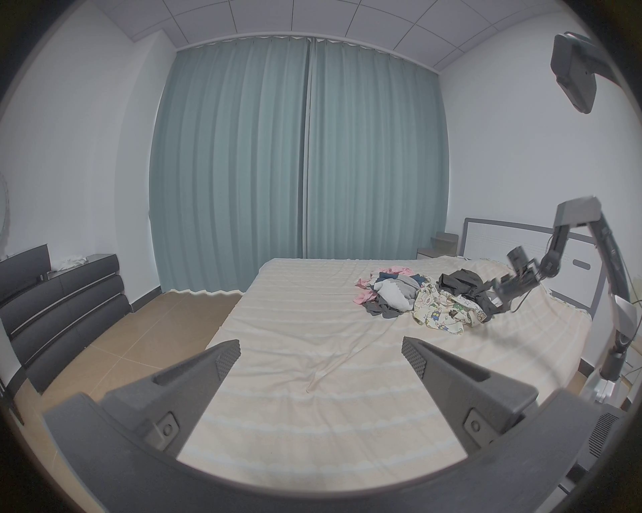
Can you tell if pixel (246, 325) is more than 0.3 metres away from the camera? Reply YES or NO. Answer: YES
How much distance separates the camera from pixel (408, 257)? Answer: 1.9 metres
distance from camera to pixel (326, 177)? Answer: 1.5 metres
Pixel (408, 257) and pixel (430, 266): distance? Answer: 0.6 metres
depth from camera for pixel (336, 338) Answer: 0.5 metres
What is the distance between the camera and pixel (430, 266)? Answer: 1.3 metres
